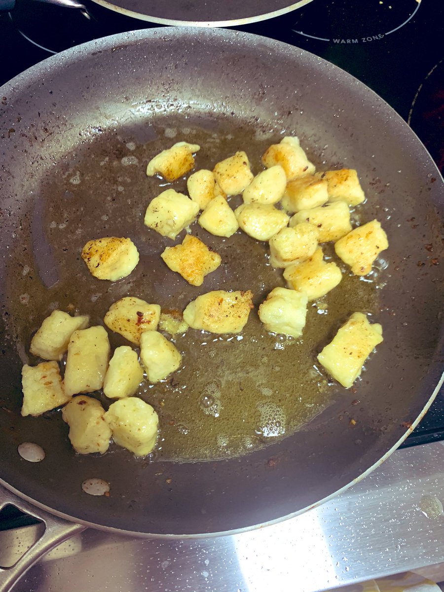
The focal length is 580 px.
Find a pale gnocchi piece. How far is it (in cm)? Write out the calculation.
Pixel: (350, 349)
Edges: (332, 376), (367, 319)
Span in pixels = sqrt((367 - 332)**2 + (376 - 319)**2) = 67 px
Real span ~ 3.8 cm
Depth = focal length * real span / span in pixels = 580 * 3.8 / 67 = 32.9 cm
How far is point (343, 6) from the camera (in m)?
0.392
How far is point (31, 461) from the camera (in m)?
0.309
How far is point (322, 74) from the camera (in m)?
0.364
